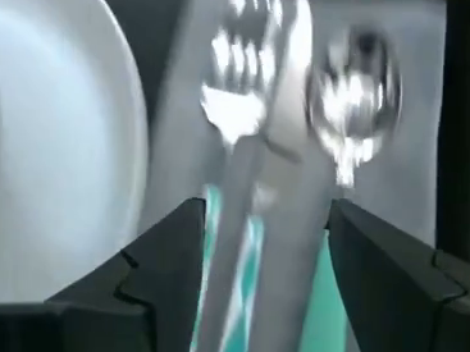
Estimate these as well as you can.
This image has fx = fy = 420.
I need the width of the spoon at <354, 100>. 0.040 meters.
I want to know how far the spoon at <354, 100> is from the camera. 0.178 meters.
